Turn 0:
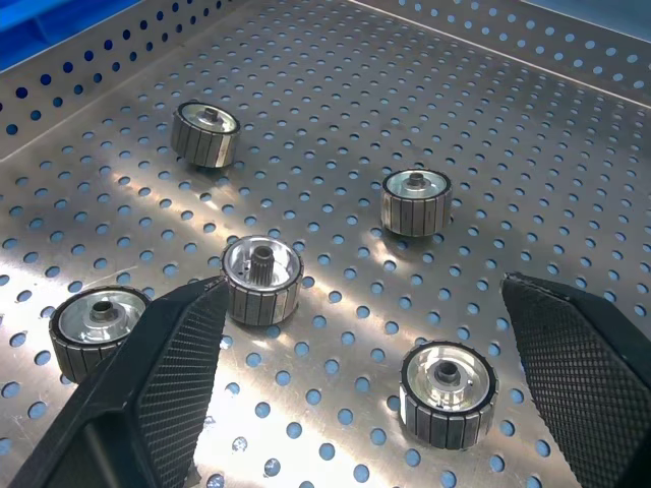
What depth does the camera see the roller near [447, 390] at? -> 163 millimetres
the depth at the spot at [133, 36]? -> 287 millimetres
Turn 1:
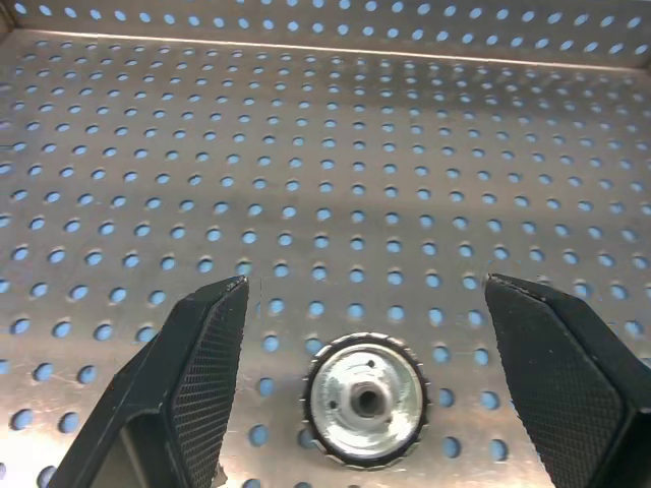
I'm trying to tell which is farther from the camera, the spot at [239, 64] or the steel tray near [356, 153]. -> The spot at [239, 64]
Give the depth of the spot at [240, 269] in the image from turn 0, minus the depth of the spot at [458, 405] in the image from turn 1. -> 32 millimetres
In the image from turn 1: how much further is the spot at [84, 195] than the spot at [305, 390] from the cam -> 53 millimetres
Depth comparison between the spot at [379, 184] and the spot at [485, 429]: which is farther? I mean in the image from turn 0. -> The spot at [379, 184]
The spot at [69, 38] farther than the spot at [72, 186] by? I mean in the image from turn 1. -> 67 millimetres
